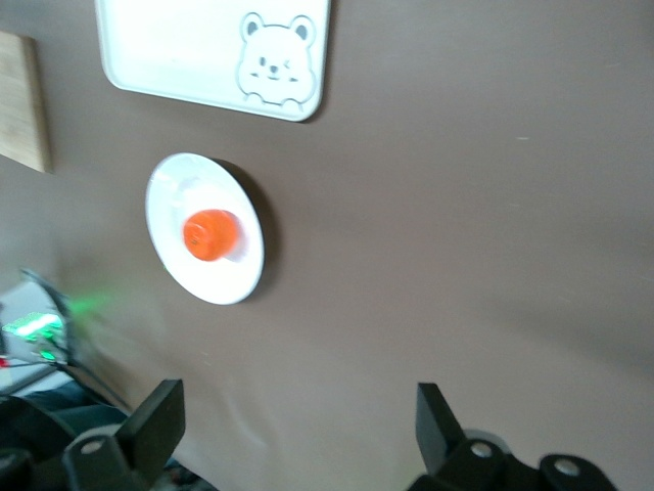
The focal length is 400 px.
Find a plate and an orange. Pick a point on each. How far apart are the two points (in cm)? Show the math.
Plate: at (172, 194), depth ~ 59.9 cm
Orange: at (209, 233), depth ~ 53.5 cm
Offset in the image plane ~ 9.9 cm
Depth offset = 59.9 - 53.5 = 6.4 cm
Straight-line distance = sqrt(offset in the image plane**2 + depth offset**2) = sqrt(9.9**2 + 6.4**2) = 11.8 cm
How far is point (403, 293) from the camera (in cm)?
47.8
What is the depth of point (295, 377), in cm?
61.5
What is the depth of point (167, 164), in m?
0.562
